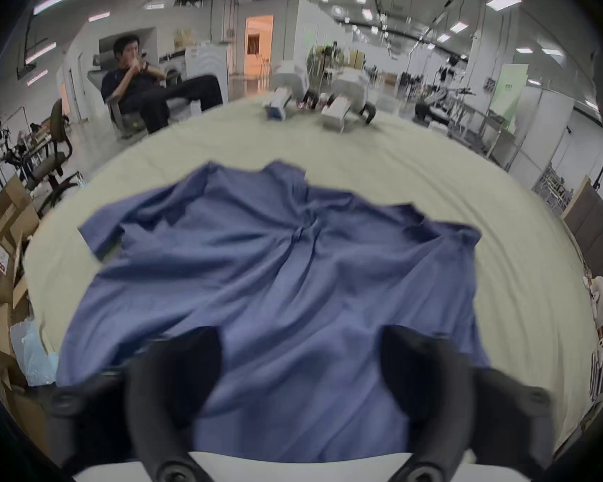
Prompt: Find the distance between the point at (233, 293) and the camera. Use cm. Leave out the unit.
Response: 16.3

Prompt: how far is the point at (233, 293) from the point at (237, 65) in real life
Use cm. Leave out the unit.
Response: 755.6

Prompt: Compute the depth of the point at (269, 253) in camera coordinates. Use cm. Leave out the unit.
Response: 19.8

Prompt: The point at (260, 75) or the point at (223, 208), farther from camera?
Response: point at (260, 75)

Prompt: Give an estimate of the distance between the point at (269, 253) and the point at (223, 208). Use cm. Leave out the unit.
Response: 8.4

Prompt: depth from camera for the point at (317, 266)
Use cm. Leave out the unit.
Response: 19.8

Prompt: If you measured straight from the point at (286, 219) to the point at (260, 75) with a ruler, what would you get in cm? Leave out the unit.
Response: 675.5

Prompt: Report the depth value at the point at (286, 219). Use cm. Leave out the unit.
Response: 22.4

